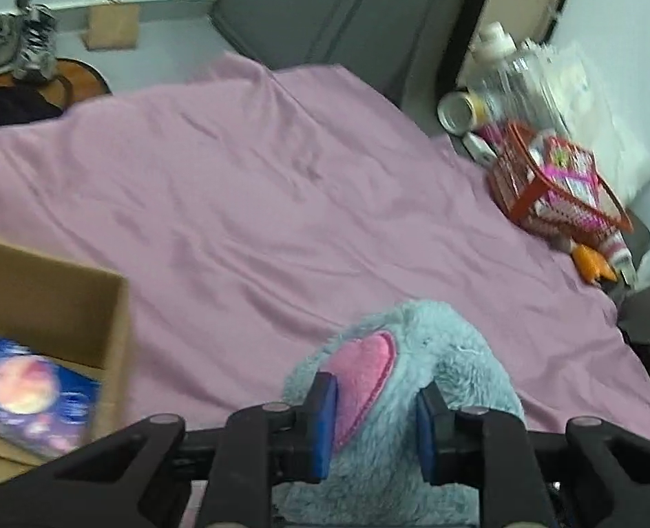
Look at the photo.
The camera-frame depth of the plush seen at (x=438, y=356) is 141mm.
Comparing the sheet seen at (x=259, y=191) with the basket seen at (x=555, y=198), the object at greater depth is the basket.
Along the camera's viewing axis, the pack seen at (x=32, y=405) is 224mm out.
